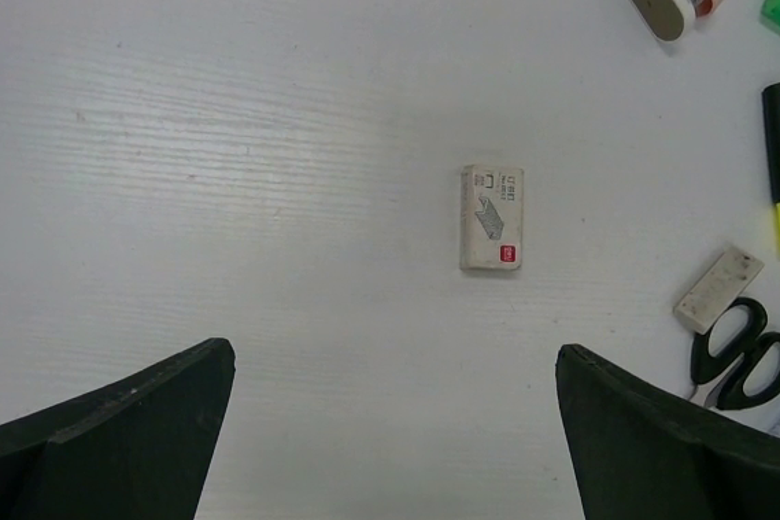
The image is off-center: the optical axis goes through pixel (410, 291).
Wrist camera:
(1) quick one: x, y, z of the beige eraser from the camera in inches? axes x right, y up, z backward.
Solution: (6.9, 0.1, -11.9)
